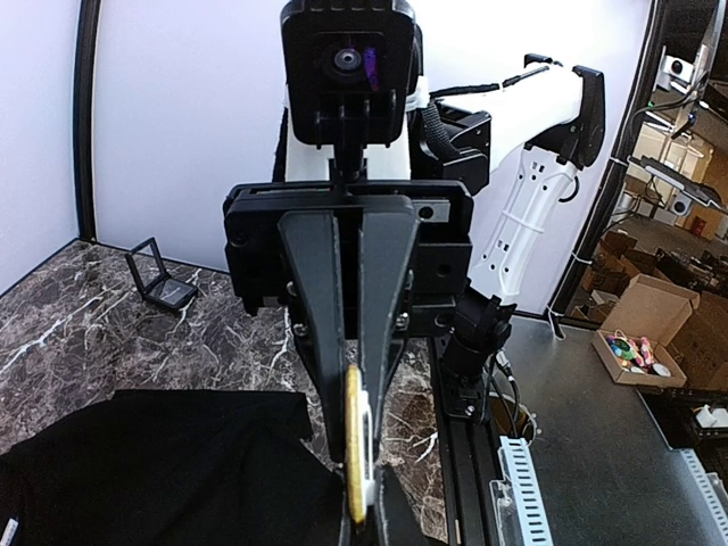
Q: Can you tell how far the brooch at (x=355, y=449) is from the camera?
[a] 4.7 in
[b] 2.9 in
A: b
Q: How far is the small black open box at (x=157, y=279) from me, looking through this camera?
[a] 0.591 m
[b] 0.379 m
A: a
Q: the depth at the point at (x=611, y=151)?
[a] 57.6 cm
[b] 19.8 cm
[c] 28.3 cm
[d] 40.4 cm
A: a
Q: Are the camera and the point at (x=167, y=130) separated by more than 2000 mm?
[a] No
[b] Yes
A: a
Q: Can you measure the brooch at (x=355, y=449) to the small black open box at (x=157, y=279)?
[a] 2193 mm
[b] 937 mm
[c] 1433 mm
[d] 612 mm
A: d
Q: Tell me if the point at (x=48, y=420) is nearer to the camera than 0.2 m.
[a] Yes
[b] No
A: b
